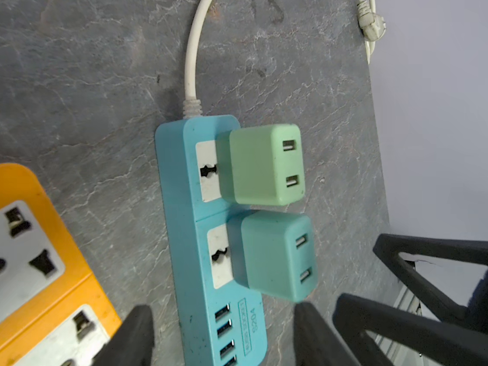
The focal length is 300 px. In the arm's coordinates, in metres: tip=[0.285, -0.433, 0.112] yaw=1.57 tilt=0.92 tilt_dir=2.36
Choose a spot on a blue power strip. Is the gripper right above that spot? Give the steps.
Blue power strip: pixel (219, 314)
Going straight down, the gripper lands at: (98, 272)
Gap right in the image ≈ 0.067 m
Gap up in the image ≈ -0.030 m
Image right, in the arm's axes = (cos(yaw), sin(yaw)) = (cos(1.57), sin(1.57)) = (0.001, 1.000)
Image up, in the arm's axes = (-sin(yaw), cos(yaw)) = (-1.000, 0.001)
Move = gap right × image right + gap up × image up = 0.067 × (0.001, 1.000) + (-0.030) × (-1.000, 0.001) = (0.030, 0.067) m
Target = tip + move = (0.285, -0.433) + (0.030, 0.067) = (0.315, -0.366) m
Length of the move = √(0.030² + 0.067²) = 0.073 m
Lined up (within 0.02 m)? 0.073 ≥ 0.02, so no
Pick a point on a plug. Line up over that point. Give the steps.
Plug: pixel (272, 238)
Going straight down, the gripper lands at: (98, 272)
Gap right in the image ≈ 0.066 m
Gap up in the image ≈ 0.018 m
Image right, in the arm's axes = (cos(yaw), sin(yaw)) = (cos(1.57), sin(1.57)) = (0.001, 1.000)
Image up, in the arm's axes = (-sin(yaw), cos(yaw)) = (-1.000, 0.001)
Move = gap right × image right + gap up × image up = 0.066 × (0.001, 1.000) + 0.018 × (-1.000, 0.001) = (-0.018, 0.066) m
Target = tip + move = (0.285, -0.433) + (-0.018, 0.066) = (0.267, -0.367) m
Length of the move = √((-0.018)² + 0.066²) = 0.068 m
Lined up already (within 0.02 m)? 0.068 ≥ 0.02, so no
